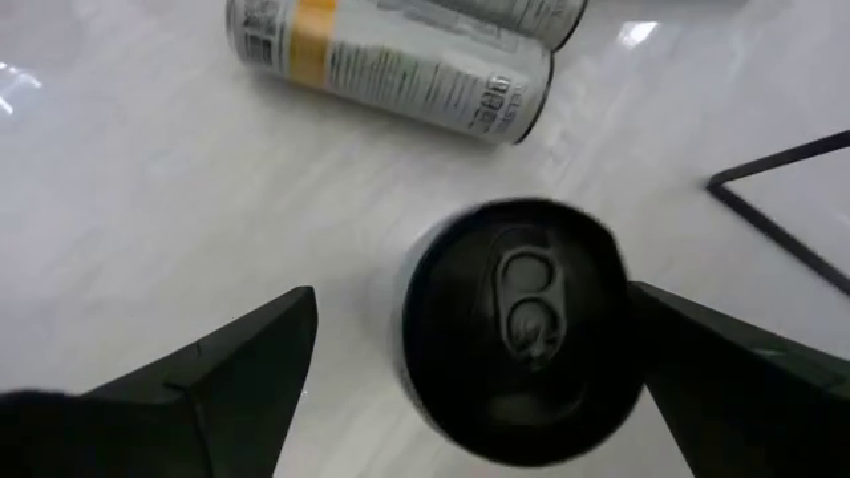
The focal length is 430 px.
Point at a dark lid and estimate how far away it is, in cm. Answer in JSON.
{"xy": [523, 373], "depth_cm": 8.8}
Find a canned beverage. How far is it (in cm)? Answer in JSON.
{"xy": [396, 53], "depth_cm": 19.5}
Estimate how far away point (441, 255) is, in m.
0.090
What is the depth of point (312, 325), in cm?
11.0
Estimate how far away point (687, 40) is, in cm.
30.4
